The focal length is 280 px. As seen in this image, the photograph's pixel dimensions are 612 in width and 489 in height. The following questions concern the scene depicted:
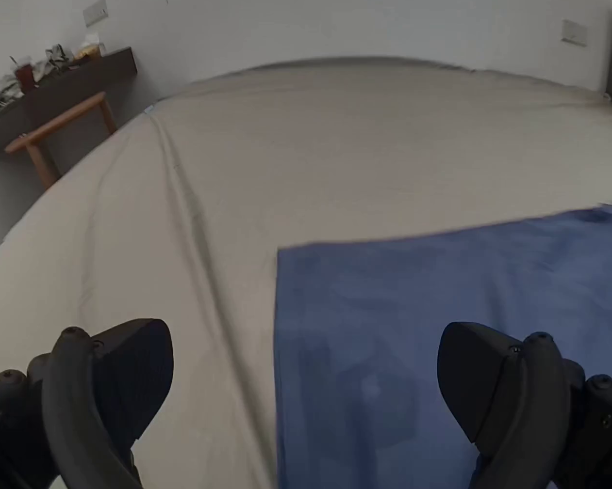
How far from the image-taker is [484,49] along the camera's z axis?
73.3cm

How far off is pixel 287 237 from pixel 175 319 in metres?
0.140

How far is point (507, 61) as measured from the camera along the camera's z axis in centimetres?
74.0

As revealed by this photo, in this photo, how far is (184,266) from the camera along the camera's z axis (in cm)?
27.7

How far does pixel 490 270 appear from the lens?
0.756 feet

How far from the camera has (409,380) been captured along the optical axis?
0.180 metres

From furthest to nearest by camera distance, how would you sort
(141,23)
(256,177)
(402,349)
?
(141,23), (256,177), (402,349)

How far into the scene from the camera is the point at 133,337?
0.070 m

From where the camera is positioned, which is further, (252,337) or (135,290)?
(135,290)

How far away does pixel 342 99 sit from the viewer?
57.9 centimetres

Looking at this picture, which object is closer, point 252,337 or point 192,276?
point 252,337

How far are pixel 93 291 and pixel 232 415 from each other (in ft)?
0.718

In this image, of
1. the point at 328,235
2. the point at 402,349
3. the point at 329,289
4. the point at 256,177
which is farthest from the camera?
the point at 256,177

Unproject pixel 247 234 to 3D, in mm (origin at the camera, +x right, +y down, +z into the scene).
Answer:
(-64, -10, 302)

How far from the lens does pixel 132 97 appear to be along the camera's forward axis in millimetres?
1072

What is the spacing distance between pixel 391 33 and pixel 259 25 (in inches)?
19.94

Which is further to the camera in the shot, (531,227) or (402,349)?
(531,227)

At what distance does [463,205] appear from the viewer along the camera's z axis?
29.5 cm

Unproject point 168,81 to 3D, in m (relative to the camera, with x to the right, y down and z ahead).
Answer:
(-0.641, -0.720, 1.003)

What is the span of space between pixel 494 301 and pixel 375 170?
23.2cm

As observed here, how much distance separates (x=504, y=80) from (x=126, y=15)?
5.233 feet

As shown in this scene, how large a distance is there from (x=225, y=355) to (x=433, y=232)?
0.761 ft

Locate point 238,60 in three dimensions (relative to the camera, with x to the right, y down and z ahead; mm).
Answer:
(-280, -732, 917)
